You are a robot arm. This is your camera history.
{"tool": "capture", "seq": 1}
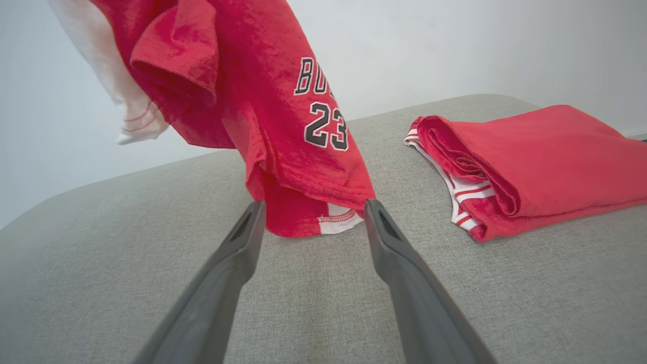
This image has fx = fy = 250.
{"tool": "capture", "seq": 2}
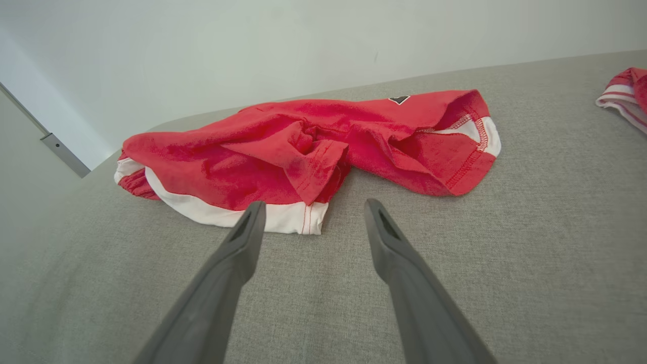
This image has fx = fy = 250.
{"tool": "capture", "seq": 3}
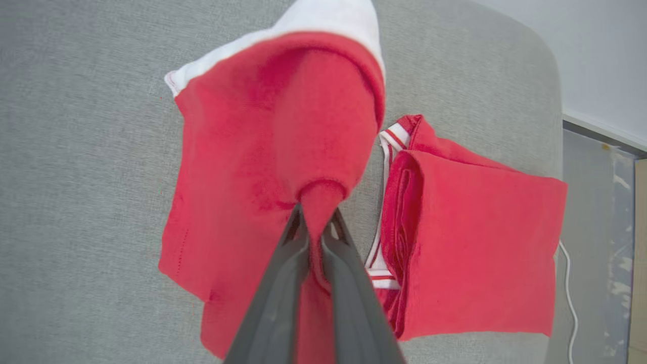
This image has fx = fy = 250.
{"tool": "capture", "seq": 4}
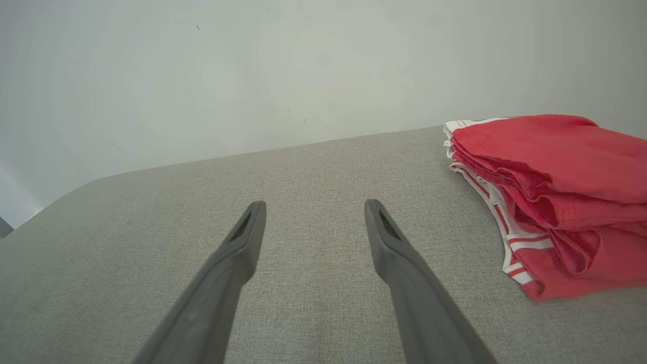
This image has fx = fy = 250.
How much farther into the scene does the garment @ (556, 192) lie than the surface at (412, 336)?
around 9.5 centimeters
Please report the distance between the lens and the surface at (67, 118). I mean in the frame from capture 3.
around 18.3 centimeters
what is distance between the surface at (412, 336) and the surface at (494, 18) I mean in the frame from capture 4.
around 62.8 centimeters
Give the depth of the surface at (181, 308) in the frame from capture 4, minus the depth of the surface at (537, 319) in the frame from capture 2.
-6.5 centimeters
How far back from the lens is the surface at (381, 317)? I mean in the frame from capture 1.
around 16.8 centimeters
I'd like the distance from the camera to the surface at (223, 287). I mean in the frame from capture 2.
around 7.0 centimeters
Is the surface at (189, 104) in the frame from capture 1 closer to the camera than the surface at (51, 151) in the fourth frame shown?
yep
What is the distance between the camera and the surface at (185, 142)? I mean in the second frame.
around 24.5 centimeters
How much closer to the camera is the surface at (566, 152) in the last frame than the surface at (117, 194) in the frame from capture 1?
20.4 centimeters
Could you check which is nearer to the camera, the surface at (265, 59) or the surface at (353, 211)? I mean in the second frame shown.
the surface at (353, 211)
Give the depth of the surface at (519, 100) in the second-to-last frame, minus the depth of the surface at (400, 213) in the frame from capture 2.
8.2 centimeters
